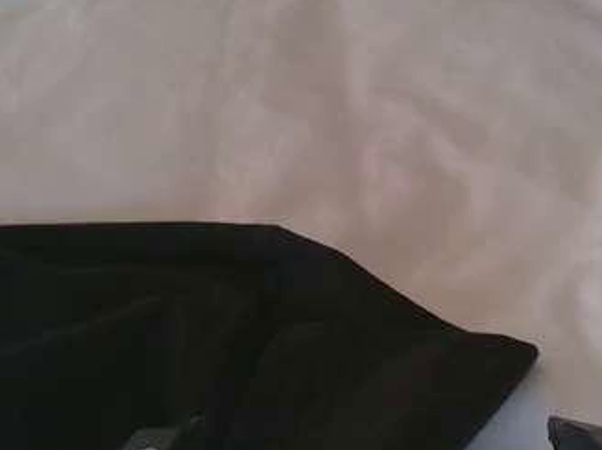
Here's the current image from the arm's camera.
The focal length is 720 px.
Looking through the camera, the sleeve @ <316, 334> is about 0.258 m away.
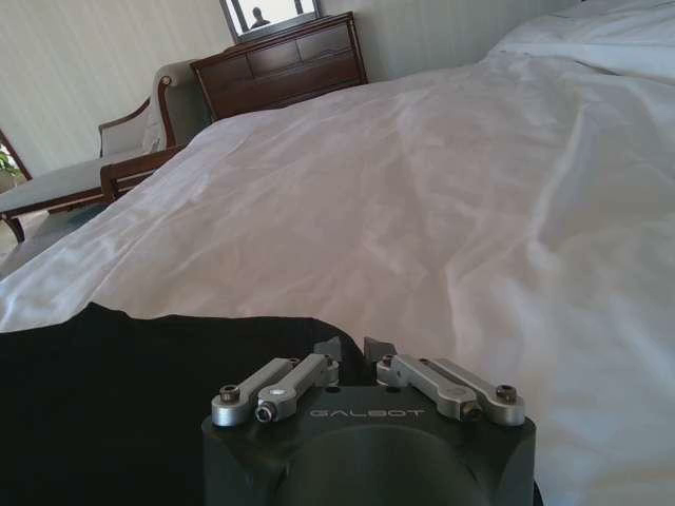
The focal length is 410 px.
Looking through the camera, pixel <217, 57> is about 2.719 m away.
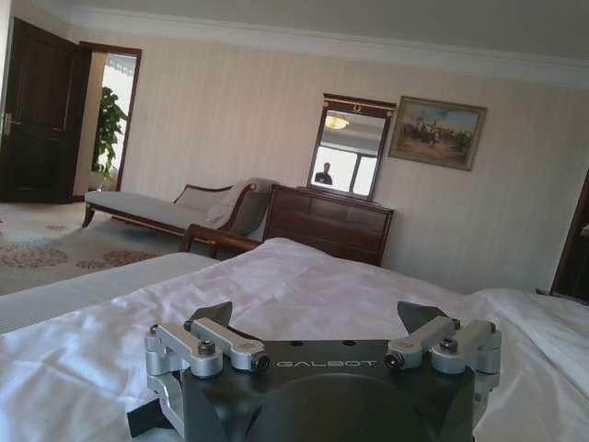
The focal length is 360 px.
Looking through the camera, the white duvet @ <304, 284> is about 1.162 m away.
